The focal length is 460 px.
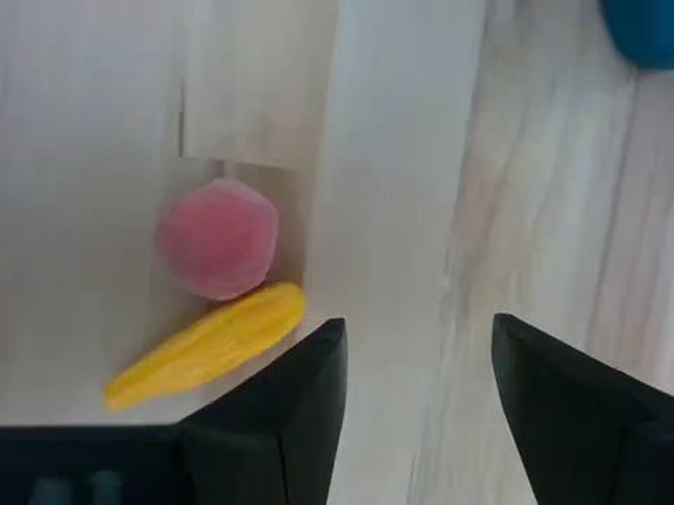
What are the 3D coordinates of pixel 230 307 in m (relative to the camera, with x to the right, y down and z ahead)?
(-0.028, 0.015, 0.126)

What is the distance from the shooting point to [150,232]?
0.441 feet

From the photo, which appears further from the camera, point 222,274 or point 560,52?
point 560,52

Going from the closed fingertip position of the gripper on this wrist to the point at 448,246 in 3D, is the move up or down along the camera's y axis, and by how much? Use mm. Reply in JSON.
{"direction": "up", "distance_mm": 22}

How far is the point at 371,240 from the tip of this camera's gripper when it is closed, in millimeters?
40

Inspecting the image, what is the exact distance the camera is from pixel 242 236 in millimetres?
115

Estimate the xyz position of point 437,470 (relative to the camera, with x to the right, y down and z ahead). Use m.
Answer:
(0.034, 0.074, 0.151)

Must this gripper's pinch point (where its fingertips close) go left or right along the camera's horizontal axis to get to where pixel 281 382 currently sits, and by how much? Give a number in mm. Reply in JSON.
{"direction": "left", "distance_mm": 28}

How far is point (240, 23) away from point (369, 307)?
0.294 feet

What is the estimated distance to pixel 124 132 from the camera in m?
0.130

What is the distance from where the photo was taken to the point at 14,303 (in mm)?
135

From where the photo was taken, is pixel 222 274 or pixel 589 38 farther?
pixel 589 38

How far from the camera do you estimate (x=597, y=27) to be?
0.133 meters

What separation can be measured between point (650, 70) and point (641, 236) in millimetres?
53

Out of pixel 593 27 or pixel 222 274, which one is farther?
pixel 593 27

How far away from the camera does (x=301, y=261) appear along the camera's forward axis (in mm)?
138

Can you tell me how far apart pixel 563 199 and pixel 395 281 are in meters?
0.060

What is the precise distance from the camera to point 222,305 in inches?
5.40

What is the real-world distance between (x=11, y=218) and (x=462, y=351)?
137mm

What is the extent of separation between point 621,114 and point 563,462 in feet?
0.384

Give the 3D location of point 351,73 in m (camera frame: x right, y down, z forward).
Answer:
(0.004, -0.052, 0.131)

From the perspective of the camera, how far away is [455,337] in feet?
0.475

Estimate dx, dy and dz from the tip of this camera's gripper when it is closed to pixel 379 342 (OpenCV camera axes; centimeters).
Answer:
(-0.6, 0.9, 3.5)

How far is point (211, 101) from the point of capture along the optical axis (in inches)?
5.13

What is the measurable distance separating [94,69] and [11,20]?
0.072 ft
